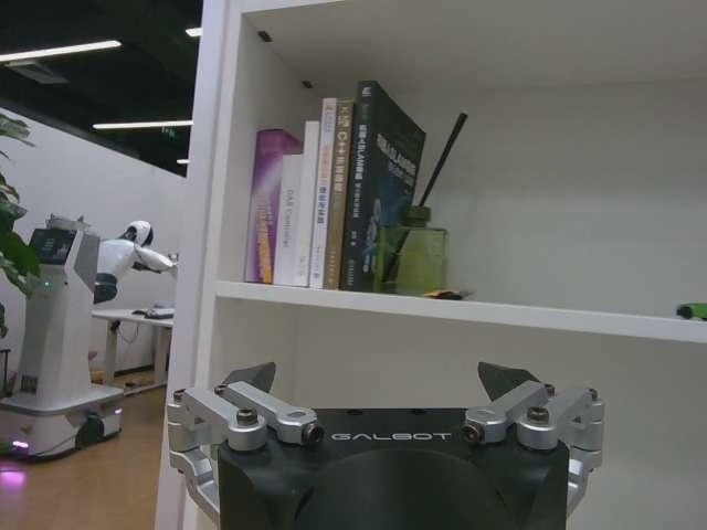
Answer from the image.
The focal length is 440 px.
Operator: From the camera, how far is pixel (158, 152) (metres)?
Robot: Looks like 6.202 metres.
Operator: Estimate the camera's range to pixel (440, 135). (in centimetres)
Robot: Looks like 67.5 centimetres.
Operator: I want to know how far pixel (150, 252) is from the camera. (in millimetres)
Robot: Roughly 2843 millimetres.
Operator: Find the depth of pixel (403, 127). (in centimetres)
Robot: It's 60.1 centimetres away.
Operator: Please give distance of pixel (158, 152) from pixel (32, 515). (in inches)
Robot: Around 210.8 inches.
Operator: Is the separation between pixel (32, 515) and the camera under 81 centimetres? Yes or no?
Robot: no
